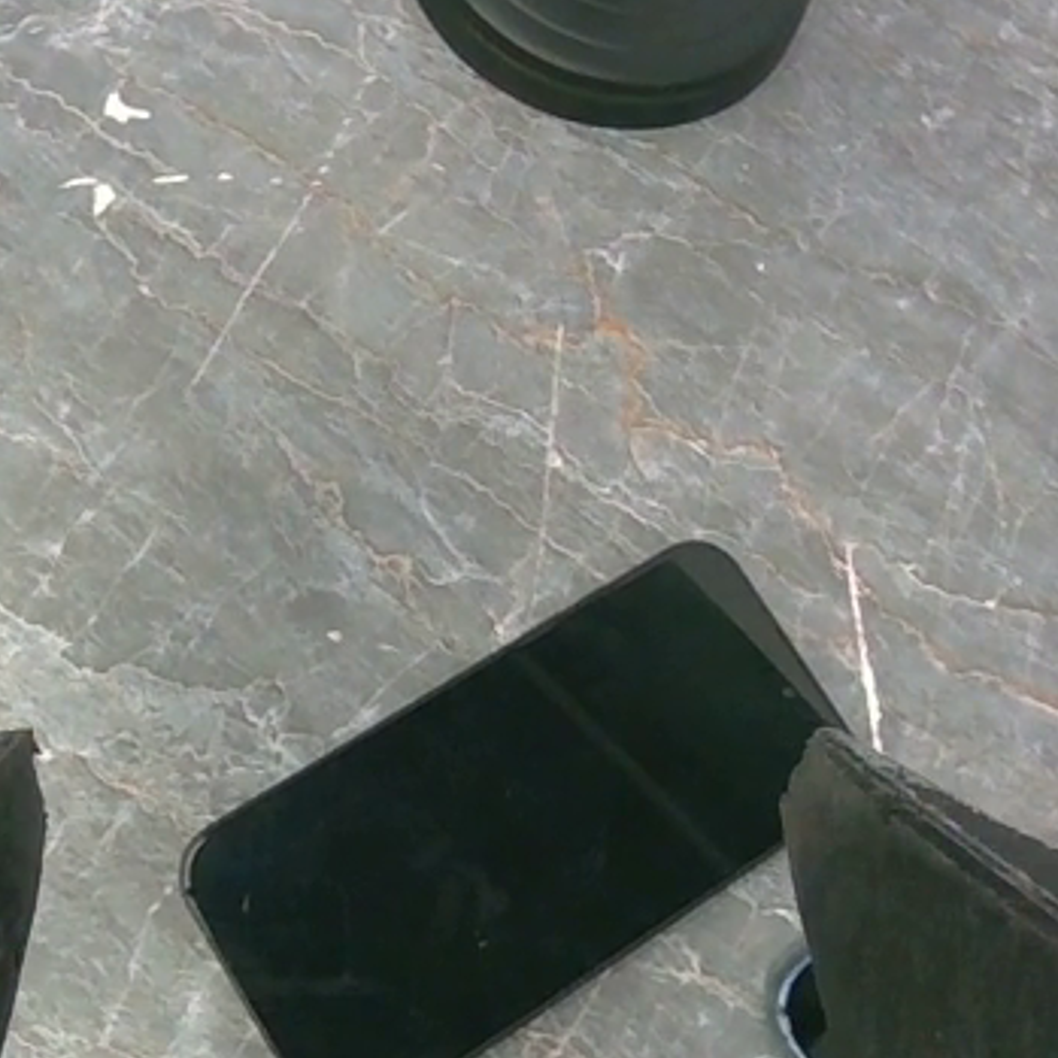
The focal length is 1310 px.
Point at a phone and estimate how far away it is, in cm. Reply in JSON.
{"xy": [513, 823], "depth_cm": 28.8}
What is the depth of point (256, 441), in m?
0.309
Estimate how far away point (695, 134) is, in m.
0.346
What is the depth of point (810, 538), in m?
0.323
